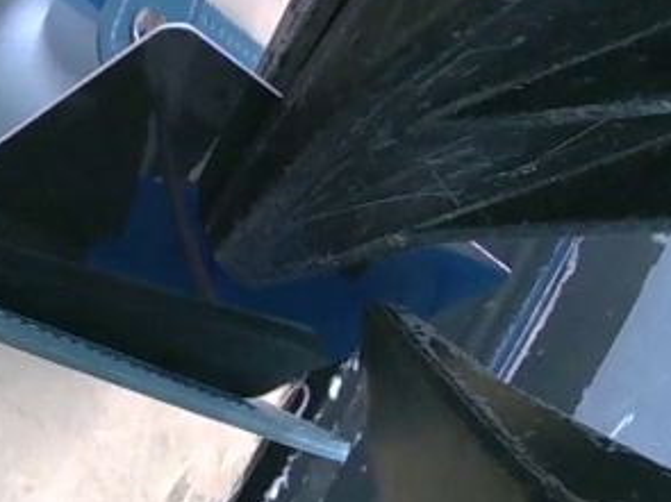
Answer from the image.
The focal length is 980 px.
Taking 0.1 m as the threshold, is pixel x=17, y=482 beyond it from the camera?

Yes.

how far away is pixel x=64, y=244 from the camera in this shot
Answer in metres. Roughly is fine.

0.12 m.

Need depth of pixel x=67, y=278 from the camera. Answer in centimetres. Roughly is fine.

13 cm.

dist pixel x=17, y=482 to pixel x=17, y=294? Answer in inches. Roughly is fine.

5 in.

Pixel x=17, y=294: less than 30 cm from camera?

Yes.

